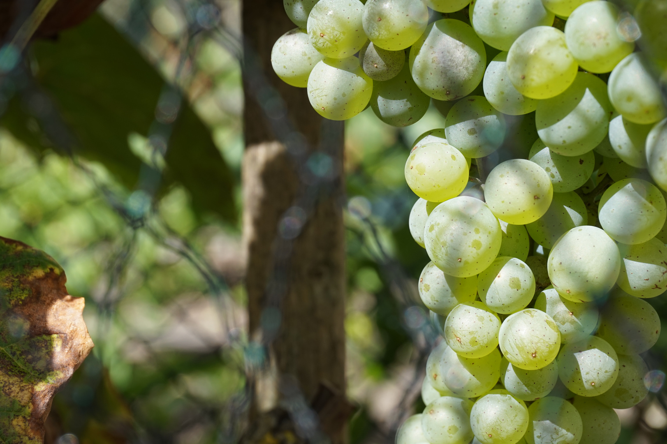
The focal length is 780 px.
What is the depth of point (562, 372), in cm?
16.2
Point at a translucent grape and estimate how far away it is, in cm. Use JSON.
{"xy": [448, 60], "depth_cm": 14.9}
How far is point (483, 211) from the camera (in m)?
0.15
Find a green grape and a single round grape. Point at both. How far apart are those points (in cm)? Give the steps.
Green grape: pixel (570, 119), depth ≈ 14.3 cm
Single round grape: pixel (462, 237), depth ≈ 15.0 cm
Gap in the image plane ≈ 2.9 cm
Depth gap = 15.0 − 14.3 = 0.7 cm
Total distance = √(gap in the image plane² + depth gap²) = √(2.9² + 0.7²) = 3.0 cm
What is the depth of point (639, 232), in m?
0.14
